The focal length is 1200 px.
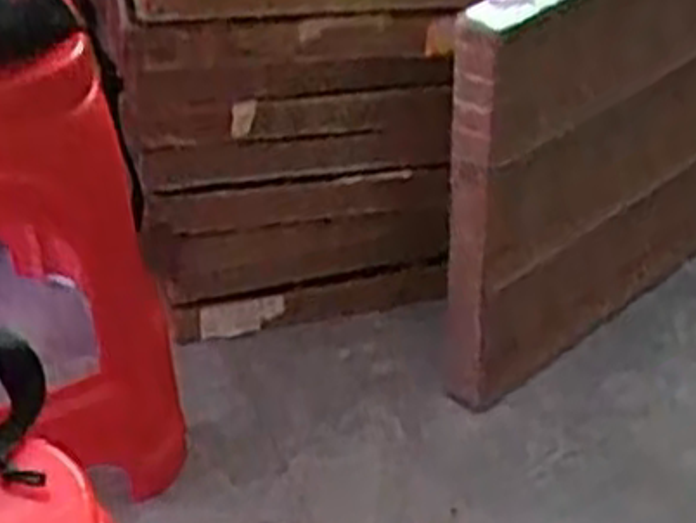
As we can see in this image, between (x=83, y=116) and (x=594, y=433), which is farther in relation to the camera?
(x=594, y=433)

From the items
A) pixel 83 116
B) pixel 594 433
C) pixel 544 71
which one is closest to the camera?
pixel 83 116

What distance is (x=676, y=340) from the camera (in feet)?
4.935

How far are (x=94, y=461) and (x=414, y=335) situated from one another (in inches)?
16.61

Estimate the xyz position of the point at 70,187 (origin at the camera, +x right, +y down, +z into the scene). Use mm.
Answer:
(-253, -67, 1095)

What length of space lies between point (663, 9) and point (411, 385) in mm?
516

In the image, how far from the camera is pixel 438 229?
1.449 m

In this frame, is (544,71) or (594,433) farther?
(594,433)

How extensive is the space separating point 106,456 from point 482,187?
454mm

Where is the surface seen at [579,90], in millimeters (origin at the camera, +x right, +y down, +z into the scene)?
(244, -180, 1265)

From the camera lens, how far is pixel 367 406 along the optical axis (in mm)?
1340

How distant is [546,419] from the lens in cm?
133.8

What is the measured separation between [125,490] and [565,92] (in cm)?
60.5

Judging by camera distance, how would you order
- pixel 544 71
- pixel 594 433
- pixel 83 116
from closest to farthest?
pixel 83 116
pixel 544 71
pixel 594 433

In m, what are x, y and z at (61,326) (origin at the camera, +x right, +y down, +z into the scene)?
(-0.359, 0.081, 1.512)

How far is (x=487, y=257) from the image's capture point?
1233 millimetres

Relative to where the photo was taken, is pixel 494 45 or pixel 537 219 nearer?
pixel 494 45

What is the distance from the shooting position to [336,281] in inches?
56.43

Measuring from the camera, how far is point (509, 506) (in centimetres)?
124.0

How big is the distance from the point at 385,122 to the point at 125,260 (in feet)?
1.066

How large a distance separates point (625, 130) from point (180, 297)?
54.3 cm

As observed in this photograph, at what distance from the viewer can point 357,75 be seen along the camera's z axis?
126.7 centimetres

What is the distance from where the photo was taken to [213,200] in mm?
1311
